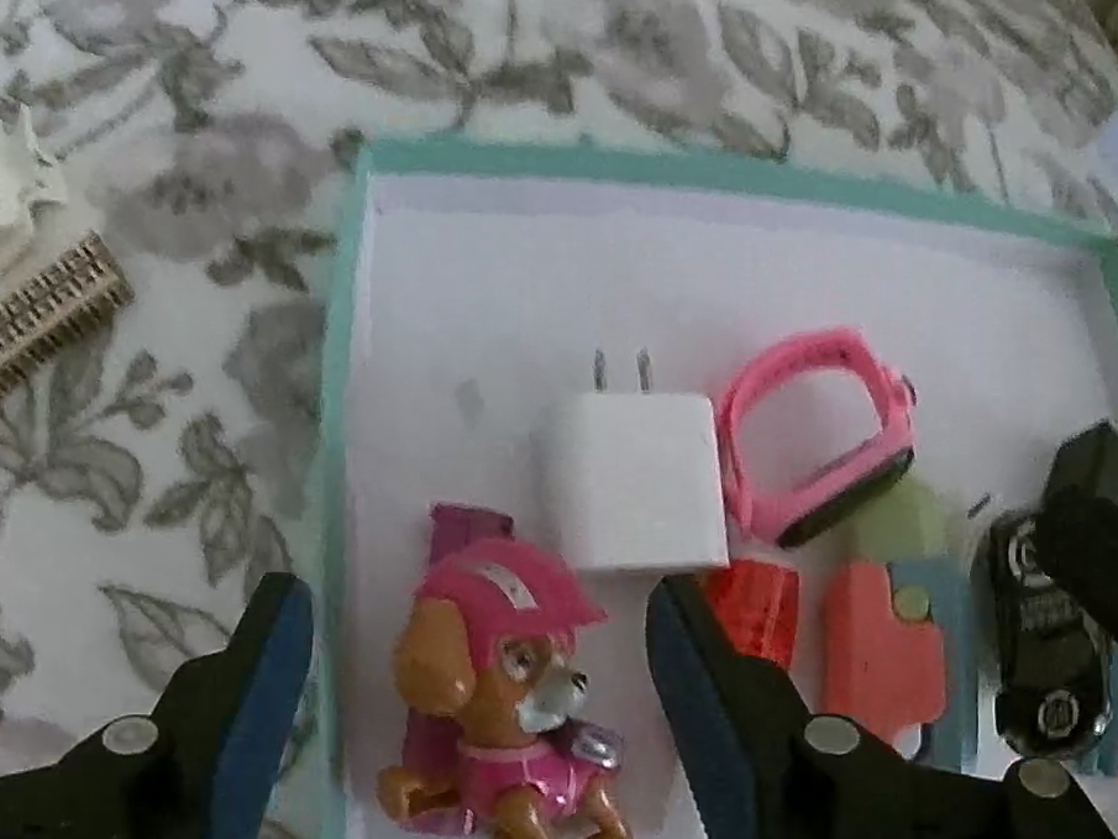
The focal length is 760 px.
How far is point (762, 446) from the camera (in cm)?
20.6
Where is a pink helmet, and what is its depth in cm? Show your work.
Position in the image: (500, 588)
Edge pixels: (467, 635), (561, 558)
Size in pixels = √((561 − 467)² + (635 − 558)²) = 122 px
Real size ≈ 2.4 cm
Distance from the camera = focal length × real size ÷ size in pixels = 760 × 2.4 ÷ 122 = 15.0 cm
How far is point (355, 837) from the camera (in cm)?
15.9
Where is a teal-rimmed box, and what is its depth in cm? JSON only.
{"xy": [341, 414], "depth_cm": 18.0}
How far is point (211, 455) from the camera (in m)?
0.196
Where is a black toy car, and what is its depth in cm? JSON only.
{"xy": [1045, 636], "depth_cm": 14.3}
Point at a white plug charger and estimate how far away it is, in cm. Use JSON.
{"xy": [644, 482], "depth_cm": 17.2}
